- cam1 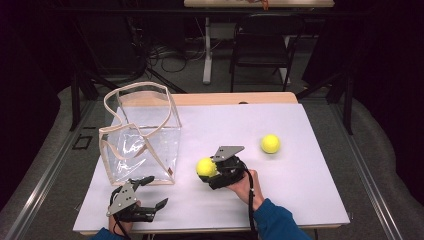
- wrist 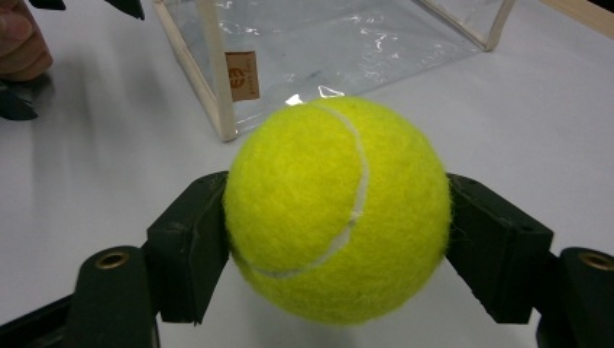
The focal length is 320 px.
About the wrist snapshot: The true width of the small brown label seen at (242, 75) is 1.7 centimeters.
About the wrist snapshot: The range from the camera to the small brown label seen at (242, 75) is 19.0 centimeters.
